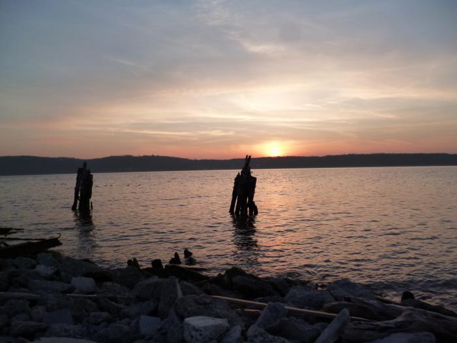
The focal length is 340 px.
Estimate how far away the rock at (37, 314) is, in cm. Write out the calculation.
Edges: (39, 305), (40, 323)
Real size ≈ 30.2 cm
Apparent size = sqrt((40 - 39)^2 + (323 - 305)^2) = 18 px
Depth = focal length * real size / apparent size = 340 * 30.2 / 18 = 570.4 cm
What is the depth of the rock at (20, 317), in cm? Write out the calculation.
Edges: (11, 318), (30, 316)
Real size ≈ 31.2 cm
Apparent size = sqrt((30 - 11)^2 + (318 - 316)^2) = 19 px
Depth = focal length * real size / apparent size = 340 * 31.2 / 19 = 558.3 cm
